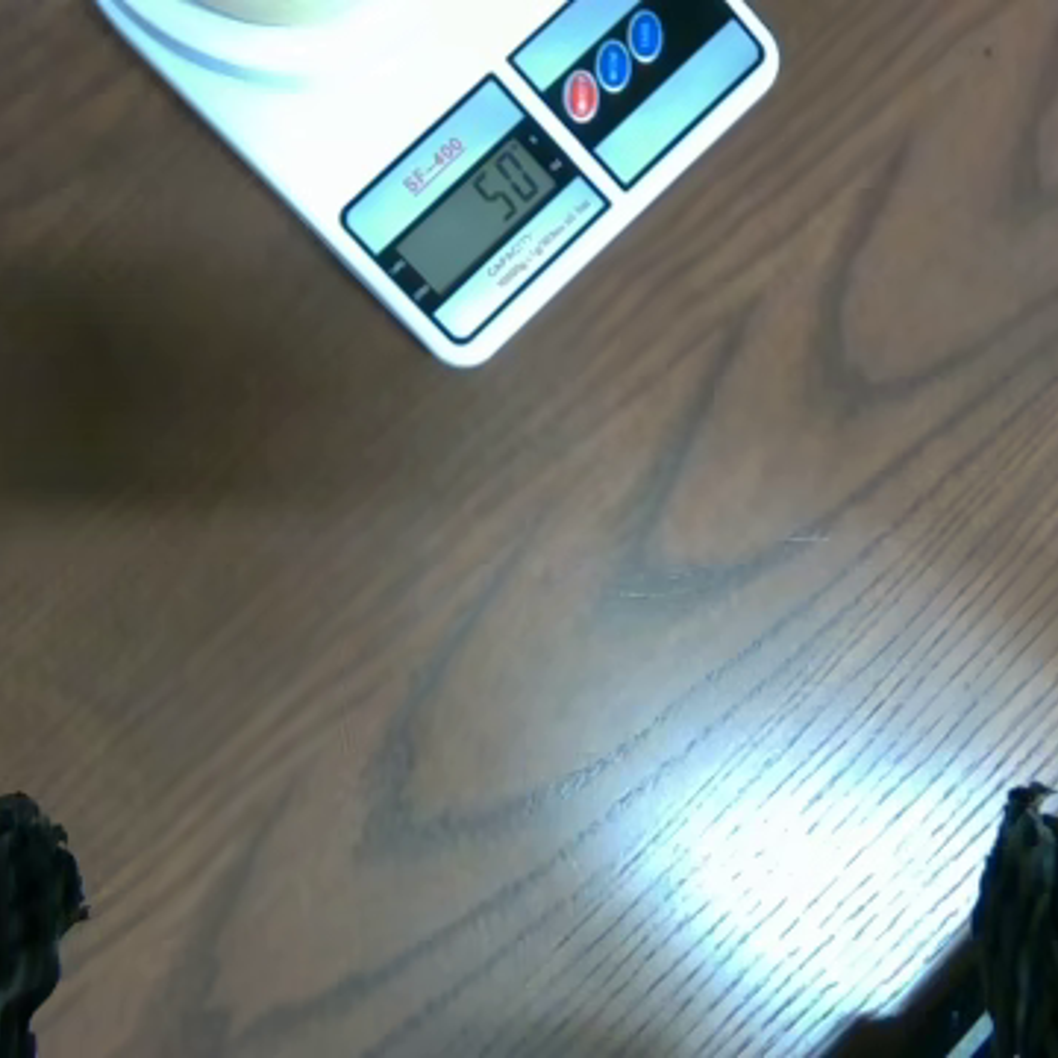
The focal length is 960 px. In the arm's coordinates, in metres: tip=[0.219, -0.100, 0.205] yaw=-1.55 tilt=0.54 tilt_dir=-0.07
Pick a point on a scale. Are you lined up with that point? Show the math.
Scale: pixel (471, 130)
Where the gripper would land: (491, 689)
Gap right in the image ≈ -0.009 m
Gap up in the image ≈ 0.174 m
Image right, in the arm's axes = (cos(yaw), sin(yaw)) = (cos(-1.55), sin(-1.55)) = (0.021, -1.000)
Image up, in the arm's axes = (-sin(yaw), cos(yaw)) = (1.000, 0.021)
Move = gap right * image right + gap up * image up = -0.009 * (0.021, -1.000) + 0.174 * (1.000, 0.021) = (0.174, 0.013) m
New position = tip + move = (0.219, -0.100) + (0.174, 0.013) = (0.393, -0.087) m
Length of the move = sqrt(0.174^2 + 0.013^2) = 0.174 m
Lined up (within 0.02 m)? 0.174 >= 0.02, so no
